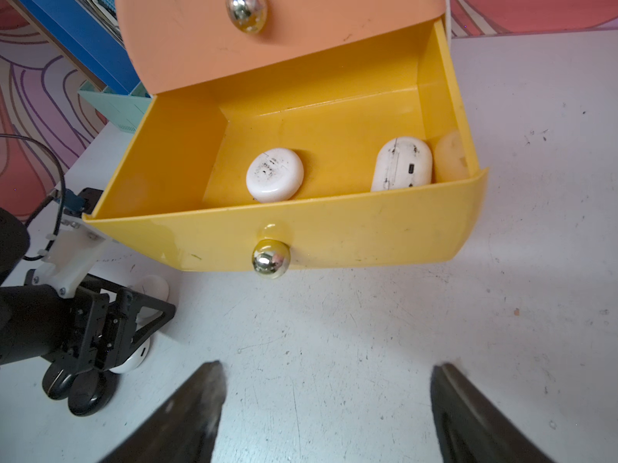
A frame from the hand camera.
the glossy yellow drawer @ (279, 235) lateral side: left
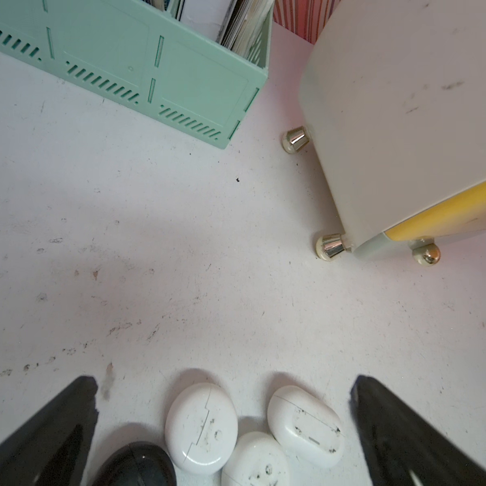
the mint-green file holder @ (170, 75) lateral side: left
